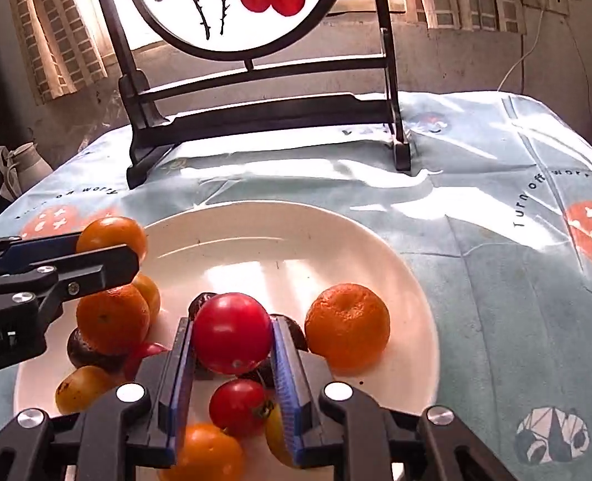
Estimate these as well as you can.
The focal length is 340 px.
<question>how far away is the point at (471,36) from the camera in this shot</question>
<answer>776 mm</answer>
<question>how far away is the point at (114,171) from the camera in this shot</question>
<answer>465 mm</answer>
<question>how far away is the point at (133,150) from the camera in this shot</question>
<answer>414 mm</answer>
